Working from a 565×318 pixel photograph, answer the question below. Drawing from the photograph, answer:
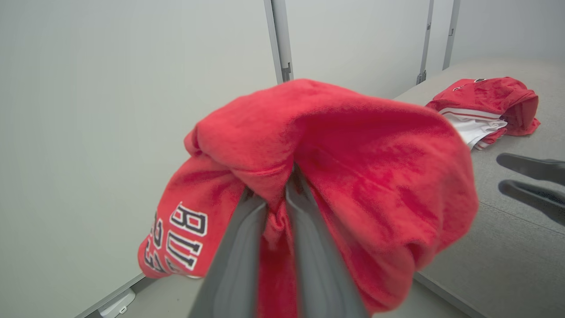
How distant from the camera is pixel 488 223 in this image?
0.335m

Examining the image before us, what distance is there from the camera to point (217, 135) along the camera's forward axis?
0.310 feet

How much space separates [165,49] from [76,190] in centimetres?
39.0

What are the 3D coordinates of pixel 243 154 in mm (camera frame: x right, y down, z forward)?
(-15, -2, 84)

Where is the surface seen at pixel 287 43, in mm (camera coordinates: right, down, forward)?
(18, -383, 709)

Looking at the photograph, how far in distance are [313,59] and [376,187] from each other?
0.816 meters

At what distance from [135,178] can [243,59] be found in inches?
17.56

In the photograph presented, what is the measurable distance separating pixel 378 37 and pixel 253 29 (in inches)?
27.46

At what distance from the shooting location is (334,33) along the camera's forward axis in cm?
82.2

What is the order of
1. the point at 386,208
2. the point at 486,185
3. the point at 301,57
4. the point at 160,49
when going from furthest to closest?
the point at 301,57 → the point at 160,49 → the point at 486,185 → the point at 386,208

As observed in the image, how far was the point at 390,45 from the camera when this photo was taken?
1093mm

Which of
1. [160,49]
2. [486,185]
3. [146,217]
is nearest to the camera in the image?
[486,185]

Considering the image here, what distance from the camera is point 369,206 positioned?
8.4cm

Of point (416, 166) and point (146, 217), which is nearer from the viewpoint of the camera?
point (416, 166)

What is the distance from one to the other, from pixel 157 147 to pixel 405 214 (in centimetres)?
61.8

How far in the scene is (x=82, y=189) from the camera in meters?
0.494

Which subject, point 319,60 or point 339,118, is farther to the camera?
point 319,60

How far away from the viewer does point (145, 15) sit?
45.5cm

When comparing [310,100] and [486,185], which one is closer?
[310,100]

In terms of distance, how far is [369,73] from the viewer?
1059 millimetres

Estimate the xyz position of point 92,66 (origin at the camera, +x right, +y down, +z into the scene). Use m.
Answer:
(-0.397, -0.194, 0.431)

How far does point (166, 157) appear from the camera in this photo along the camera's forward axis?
0.594 m

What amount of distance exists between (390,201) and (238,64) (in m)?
0.642
